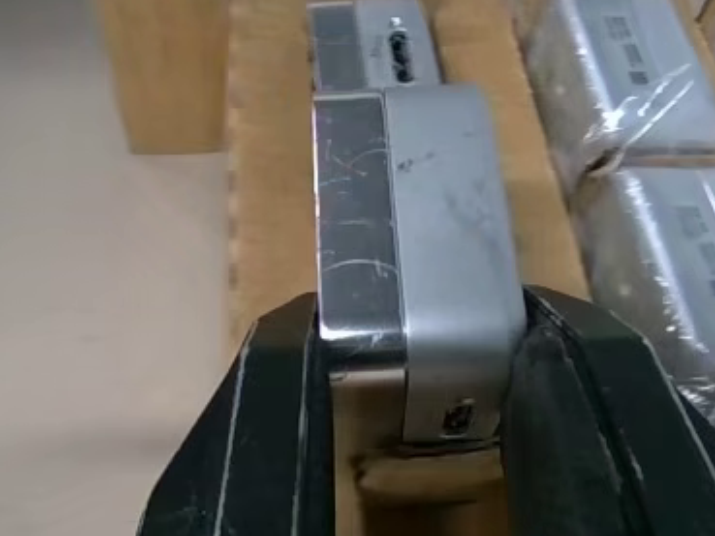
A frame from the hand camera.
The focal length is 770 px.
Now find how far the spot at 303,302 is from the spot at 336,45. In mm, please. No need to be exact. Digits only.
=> 70
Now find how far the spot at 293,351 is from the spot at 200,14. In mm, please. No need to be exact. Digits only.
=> 101
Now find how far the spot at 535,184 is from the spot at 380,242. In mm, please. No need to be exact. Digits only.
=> 60
